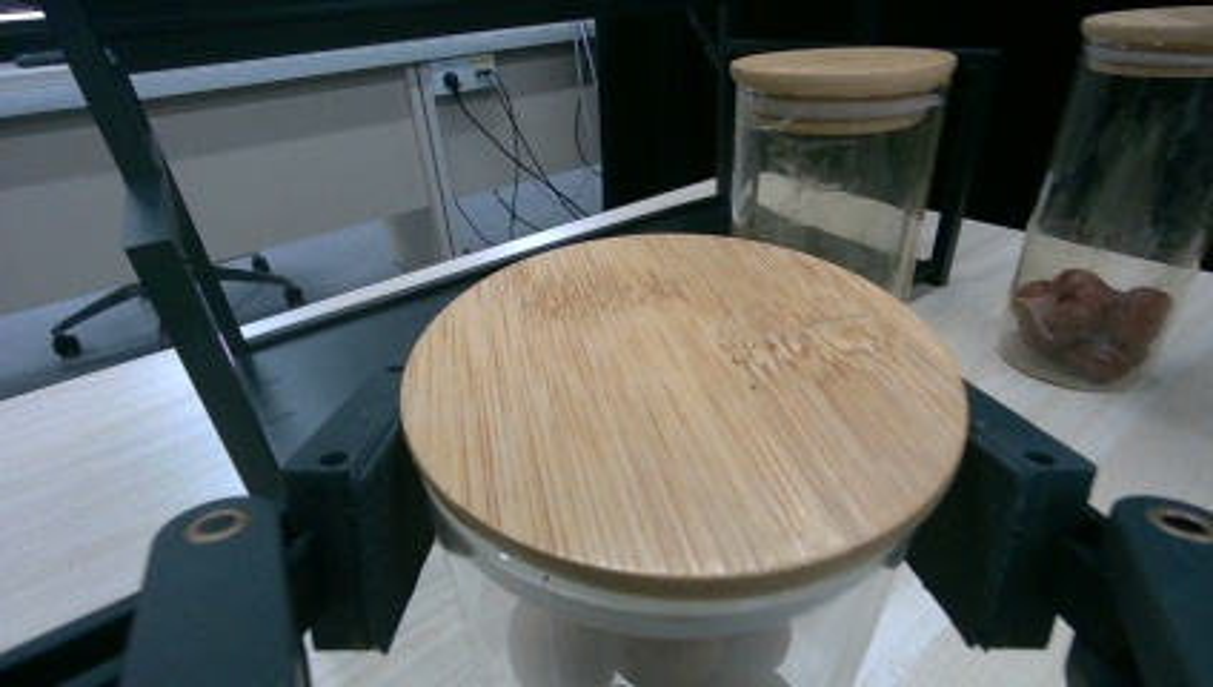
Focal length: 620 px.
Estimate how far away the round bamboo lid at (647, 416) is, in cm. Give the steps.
Real span ≈ 5.3 cm
Endpoints: (404, 416), (965, 416)
Span in pixels = 965 - 404 = 561 px
Distance = focal length · real span / span in pixels = 620 · 5.3 / 561 = 5.9 cm
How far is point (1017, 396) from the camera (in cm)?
29.4
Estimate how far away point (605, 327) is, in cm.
7.0
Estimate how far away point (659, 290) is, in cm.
7.6
